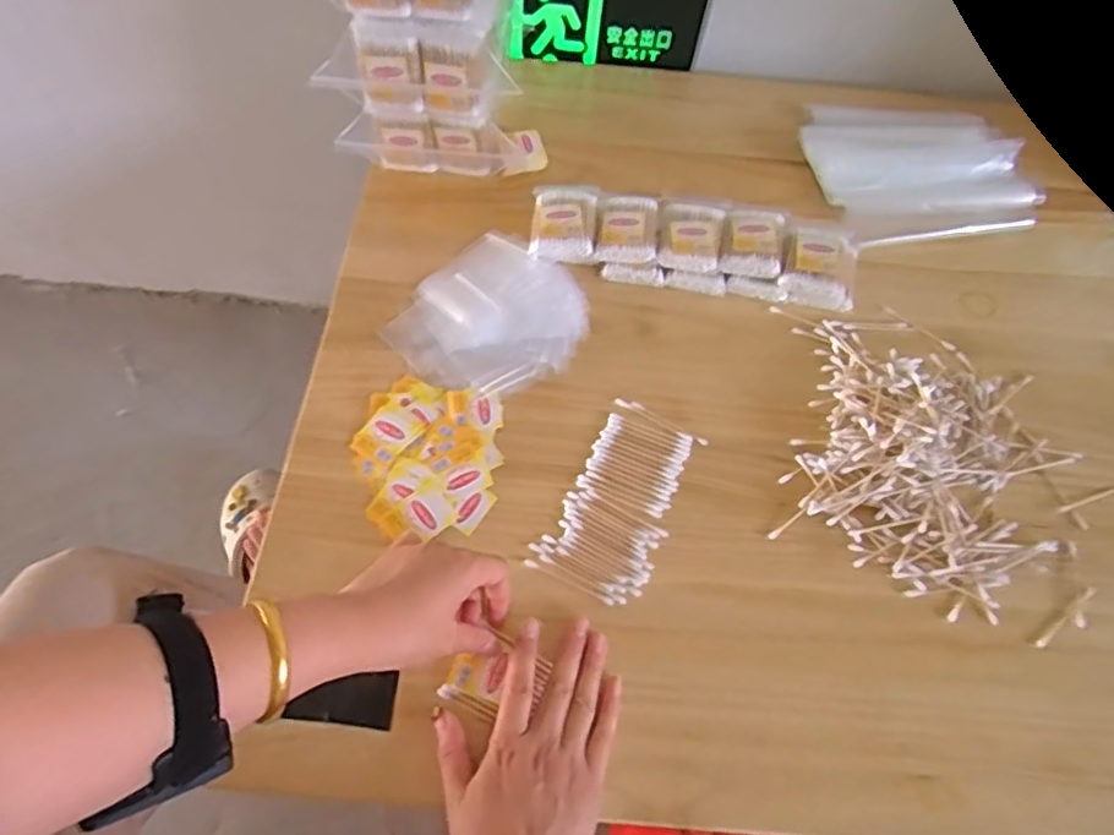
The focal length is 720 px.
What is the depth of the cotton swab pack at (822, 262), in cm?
66.7
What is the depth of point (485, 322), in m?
0.63
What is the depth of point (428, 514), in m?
0.55
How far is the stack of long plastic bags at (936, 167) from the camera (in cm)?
75.3
